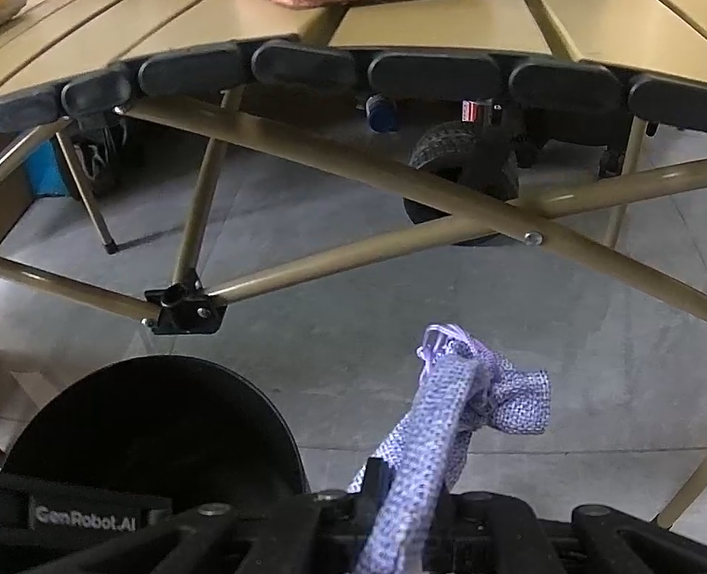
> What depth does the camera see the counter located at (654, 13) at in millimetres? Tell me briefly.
Its depth is about 153 mm.
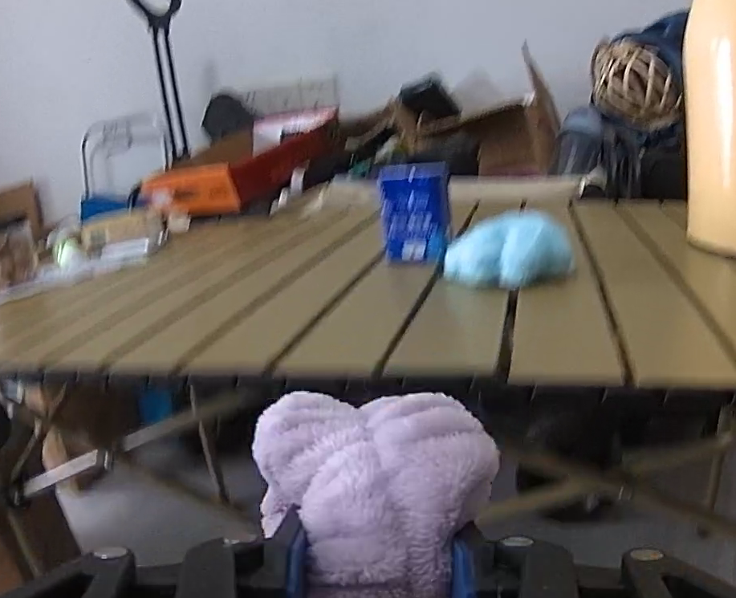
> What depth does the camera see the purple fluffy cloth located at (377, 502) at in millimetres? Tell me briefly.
Its depth is about 113 mm.
